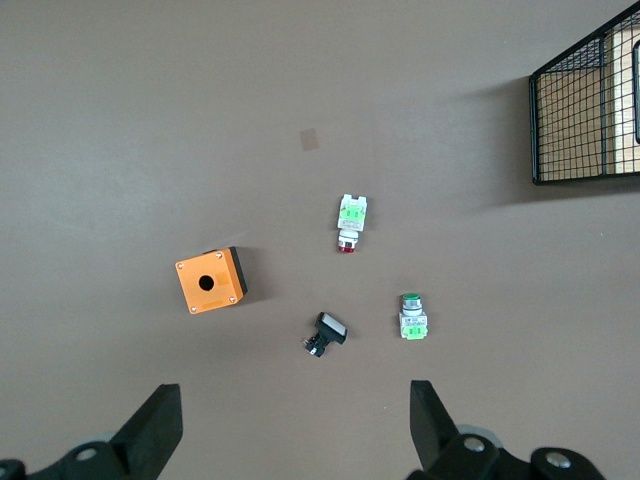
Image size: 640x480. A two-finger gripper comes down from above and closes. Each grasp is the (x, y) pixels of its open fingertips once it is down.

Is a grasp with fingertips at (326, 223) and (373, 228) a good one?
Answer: Yes

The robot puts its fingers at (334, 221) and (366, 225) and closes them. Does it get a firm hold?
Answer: Yes

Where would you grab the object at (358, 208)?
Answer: [[331, 220], [368, 226]]

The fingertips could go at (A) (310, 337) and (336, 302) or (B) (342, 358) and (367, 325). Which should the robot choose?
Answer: A

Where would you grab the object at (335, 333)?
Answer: [[318, 342], [343, 308]]

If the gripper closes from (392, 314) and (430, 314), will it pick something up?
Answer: Yes

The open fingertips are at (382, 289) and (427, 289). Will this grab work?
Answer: No

